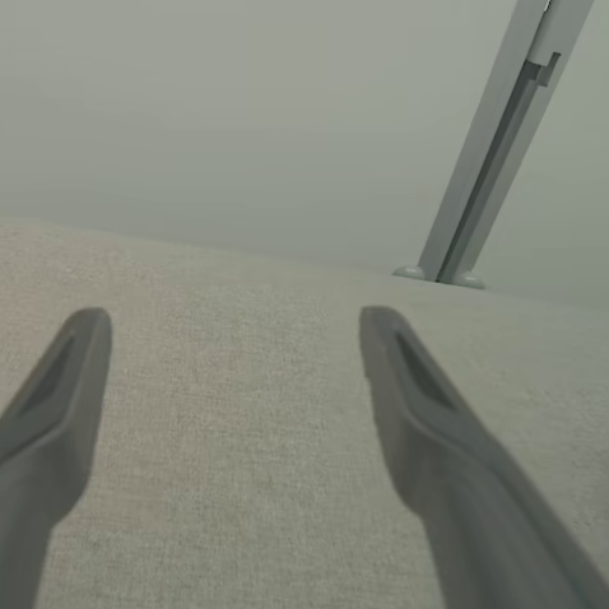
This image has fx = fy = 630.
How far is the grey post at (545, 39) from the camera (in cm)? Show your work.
True span ≈ 6.7 cm
Edge pixels: (509, 24), (573, 51)
Span in the image = √((573 − 509)² + (51 − 24)²) = 69 px
Depth = focal length × true span / span in the image = 630 × 6.7 / 69 = 61.2 cm
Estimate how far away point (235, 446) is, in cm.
24.8
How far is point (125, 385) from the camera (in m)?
0.271
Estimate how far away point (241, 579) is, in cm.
20.0
